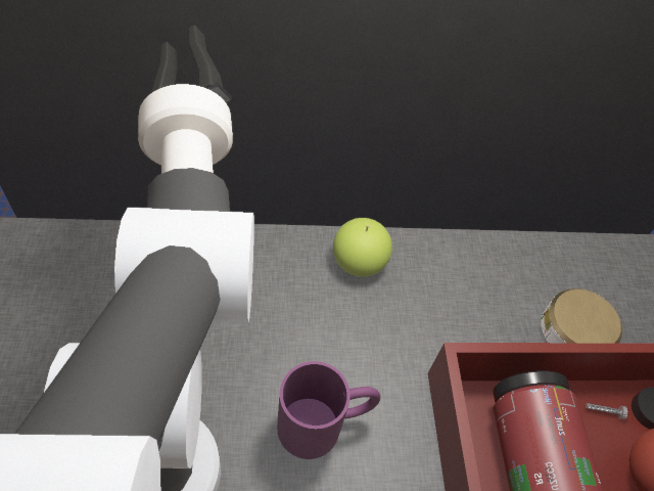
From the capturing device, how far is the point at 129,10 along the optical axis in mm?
875

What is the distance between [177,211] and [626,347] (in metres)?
0.480

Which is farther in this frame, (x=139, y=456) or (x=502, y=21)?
(x=502, y=21)

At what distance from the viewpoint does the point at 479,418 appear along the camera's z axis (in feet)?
2.153

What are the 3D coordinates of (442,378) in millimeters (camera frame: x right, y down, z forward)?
(118, 136, 626)

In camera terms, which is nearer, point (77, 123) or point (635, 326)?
point (635, 326)

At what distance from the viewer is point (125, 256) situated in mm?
432

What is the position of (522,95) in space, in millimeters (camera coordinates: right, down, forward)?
(328, -251, 1030)

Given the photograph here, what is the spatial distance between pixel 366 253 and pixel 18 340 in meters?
0.391

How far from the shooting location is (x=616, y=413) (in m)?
0.666

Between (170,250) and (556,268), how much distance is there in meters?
0.539

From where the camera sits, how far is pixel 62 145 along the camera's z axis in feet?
3.559

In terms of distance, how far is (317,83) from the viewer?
99.3 cm

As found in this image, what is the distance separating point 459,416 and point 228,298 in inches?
10.60

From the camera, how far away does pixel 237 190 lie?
3.938 feet

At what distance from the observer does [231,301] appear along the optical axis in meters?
0.445

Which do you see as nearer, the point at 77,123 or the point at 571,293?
the point at 571,293

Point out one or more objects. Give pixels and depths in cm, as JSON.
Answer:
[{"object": "jar", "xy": [543, 435], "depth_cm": 57.0}, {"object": "bolt", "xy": [618, 411], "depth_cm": 66.5}, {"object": "can", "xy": [580, 318], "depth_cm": 70.4}, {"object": "mug", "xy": [317, 405], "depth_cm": 64.7}]
